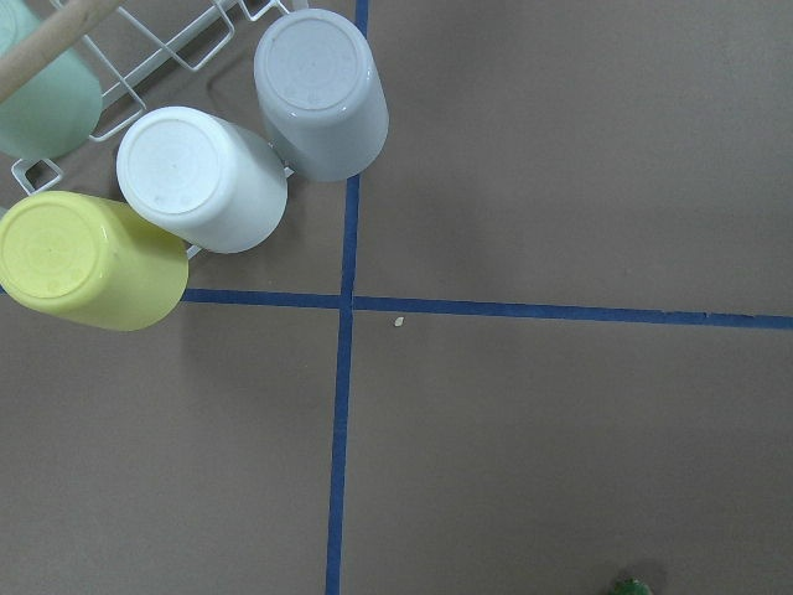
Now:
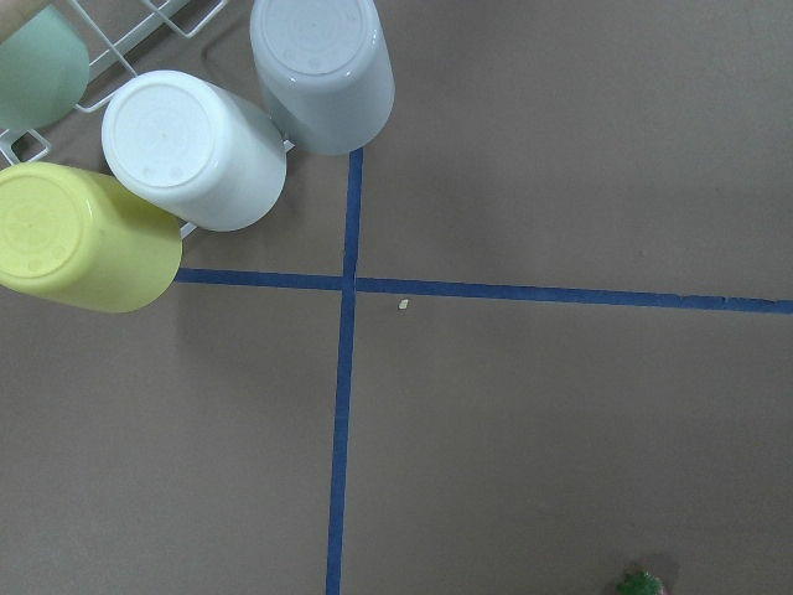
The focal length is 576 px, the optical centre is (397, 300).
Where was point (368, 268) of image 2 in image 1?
[365, 287]
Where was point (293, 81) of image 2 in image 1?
[293, 115]
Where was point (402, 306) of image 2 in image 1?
[397, 324]
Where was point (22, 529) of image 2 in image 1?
[31, 542]
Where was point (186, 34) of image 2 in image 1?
[192, 67]
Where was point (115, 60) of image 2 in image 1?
[125, 91]
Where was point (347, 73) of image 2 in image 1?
[343, 108]
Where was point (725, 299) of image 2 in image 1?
[706, 314]
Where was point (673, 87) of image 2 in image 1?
[653, 114]
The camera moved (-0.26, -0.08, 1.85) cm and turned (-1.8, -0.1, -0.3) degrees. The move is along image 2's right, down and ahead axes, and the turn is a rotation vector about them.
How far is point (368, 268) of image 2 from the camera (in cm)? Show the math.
Same point in image 1: (365, 287)
Lens distortion: small
Corrected for the turn = (365, 287) rotated by (1.8, 0.1, 0.3) degrees = (366, 269)
Disparity in x = 366 - 368 = -2 px, too small to triangulate
Estimated depth ≈ 40.2 cm
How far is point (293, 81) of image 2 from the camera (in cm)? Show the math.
Same point in image 1: (293, 115)
Lens distortion: small
Corrected for the turn = (293, 115) rotated by (1.8, 0.1, 0.3) degrees = (294, 94)
Disparity in y = 94 - 81 = 13 px
Pixels from centre = 94 - 300 = -206 px
Depth = (focal length · move down - pixels from centre · move ahead) / disparity = (576 · (-0.08) - (-206) · 1.85) / 13 = (-46.08 - (-381.1)) / 13 = 335.02 / 13 = 25.8 cm
